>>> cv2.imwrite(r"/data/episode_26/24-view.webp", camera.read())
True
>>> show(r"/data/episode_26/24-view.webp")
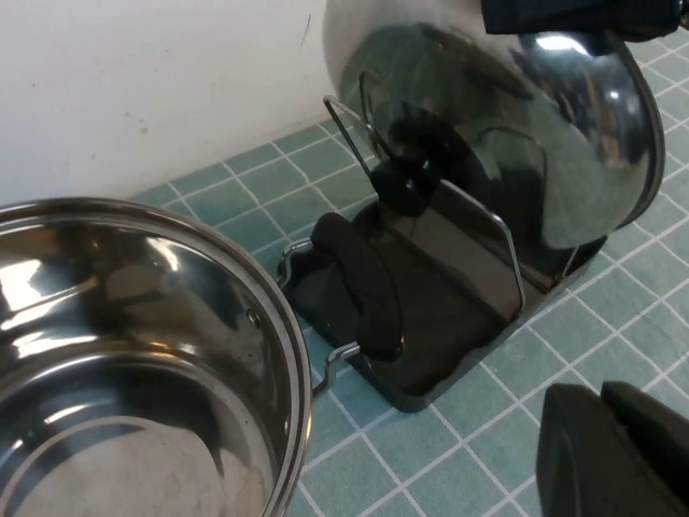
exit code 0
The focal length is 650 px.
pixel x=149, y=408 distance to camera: 41 cm.
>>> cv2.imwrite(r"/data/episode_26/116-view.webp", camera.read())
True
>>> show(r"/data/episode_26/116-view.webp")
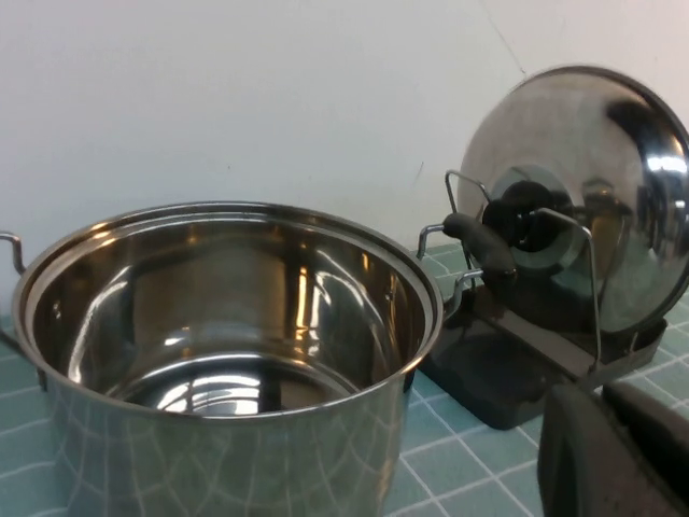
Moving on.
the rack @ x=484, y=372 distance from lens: 55 cm.
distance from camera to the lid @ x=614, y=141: 48 cm.
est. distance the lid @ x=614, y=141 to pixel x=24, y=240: 48 cm.
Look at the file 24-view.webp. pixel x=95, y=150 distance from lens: 51 cm.
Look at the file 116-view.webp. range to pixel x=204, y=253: 49 cm.
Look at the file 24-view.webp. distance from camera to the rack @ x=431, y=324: 47 cm.
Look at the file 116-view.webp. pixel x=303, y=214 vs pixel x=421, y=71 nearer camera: Pixel x=303, y=214.
